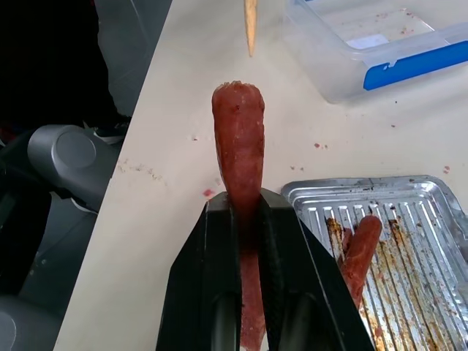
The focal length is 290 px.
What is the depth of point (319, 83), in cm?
31.2
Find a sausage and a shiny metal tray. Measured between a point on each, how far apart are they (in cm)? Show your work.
Sausage: at (358, 257), depth ≈ 19.1 cm
Shiny metal tray: at (413, 308), depth ≈ 19.3 cm
Difference across the image ≈ 5.2 cm
Depth difference = 19.3 - 19.1 = 0.2 cm
Distance = √(difference across the image² + depth difference²) = √(5.2² + 0.2²) = 5.2 cm
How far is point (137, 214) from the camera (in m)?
0.226
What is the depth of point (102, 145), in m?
0.430
